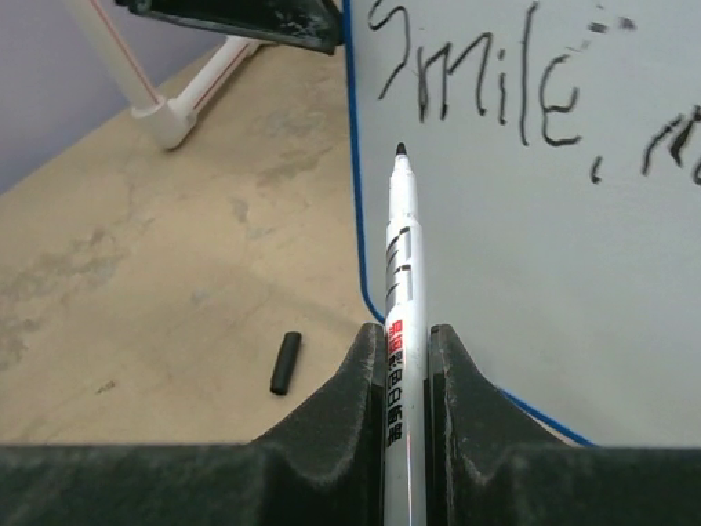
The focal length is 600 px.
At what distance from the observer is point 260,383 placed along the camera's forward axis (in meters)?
0.397

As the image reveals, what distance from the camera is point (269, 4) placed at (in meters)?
0.275

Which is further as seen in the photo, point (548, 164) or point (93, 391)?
point (93, 391)

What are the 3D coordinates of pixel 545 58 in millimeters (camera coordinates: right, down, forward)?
(71, -74, 211)

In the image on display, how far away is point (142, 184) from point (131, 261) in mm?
109

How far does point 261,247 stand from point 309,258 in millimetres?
49

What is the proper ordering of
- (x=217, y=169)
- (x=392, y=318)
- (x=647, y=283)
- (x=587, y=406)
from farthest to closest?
(x=217, y=169) → (x=587, y=406) → (x=647, y=283) → (x=392, y=318)

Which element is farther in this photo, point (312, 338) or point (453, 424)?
point (312, 338)

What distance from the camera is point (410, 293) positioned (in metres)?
0.146

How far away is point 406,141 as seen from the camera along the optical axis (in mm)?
284

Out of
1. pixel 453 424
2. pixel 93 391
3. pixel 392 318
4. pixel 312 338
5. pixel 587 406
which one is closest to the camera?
pixel 453 424

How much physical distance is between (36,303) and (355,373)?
0.496m

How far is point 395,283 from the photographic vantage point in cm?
15.0

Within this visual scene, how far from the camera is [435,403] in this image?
0.364ft

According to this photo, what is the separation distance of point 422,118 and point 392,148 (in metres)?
0.028

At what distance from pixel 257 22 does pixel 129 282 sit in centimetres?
29.7

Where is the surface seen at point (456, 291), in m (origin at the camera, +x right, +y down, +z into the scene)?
(0.055, 0.015, 0.304)

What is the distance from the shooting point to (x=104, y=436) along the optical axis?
410 mm

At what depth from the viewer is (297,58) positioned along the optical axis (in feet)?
2.221

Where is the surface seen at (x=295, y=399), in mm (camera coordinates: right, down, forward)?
(-33, 85, 378)

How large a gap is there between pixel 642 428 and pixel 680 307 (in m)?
0.069

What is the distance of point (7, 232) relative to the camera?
2.055 feet
